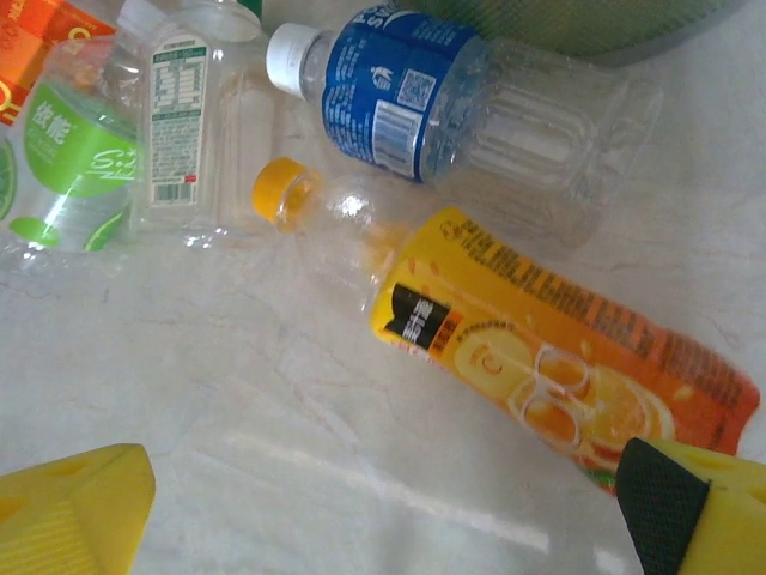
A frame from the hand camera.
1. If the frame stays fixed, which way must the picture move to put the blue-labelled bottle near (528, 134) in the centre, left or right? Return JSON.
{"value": "left"}
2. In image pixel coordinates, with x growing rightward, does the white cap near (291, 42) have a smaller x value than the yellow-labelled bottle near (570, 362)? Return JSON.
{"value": "yes"}
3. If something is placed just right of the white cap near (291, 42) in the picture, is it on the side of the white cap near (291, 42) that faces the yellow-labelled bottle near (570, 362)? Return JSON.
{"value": "yes"}
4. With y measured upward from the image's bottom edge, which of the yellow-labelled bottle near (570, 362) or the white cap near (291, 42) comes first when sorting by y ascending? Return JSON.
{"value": "the yellow-labelled bottle"}
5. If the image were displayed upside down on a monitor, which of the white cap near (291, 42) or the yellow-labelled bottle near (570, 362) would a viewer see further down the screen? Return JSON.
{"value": "the white cap"}
